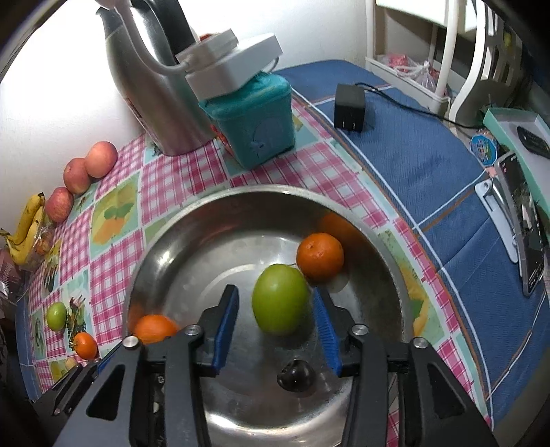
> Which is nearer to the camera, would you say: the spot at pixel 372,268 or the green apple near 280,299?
the green apple near 280,299
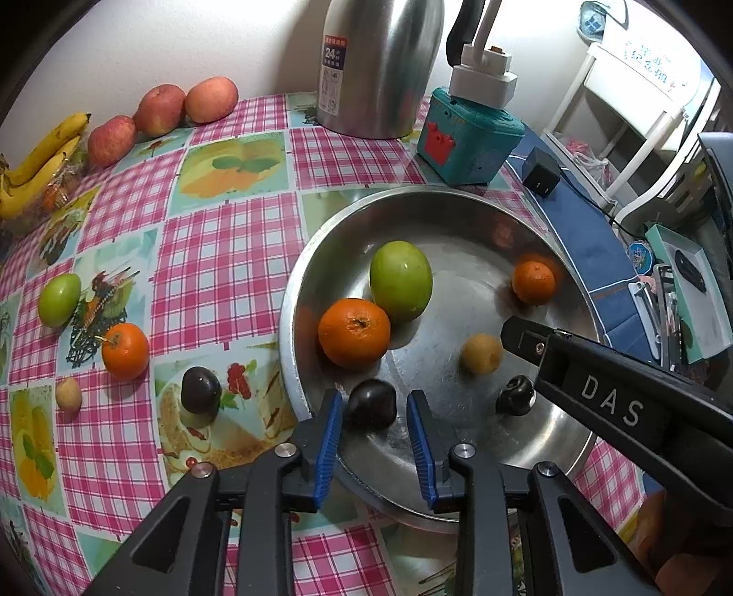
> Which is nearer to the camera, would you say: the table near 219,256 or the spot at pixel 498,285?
the table near 219,256
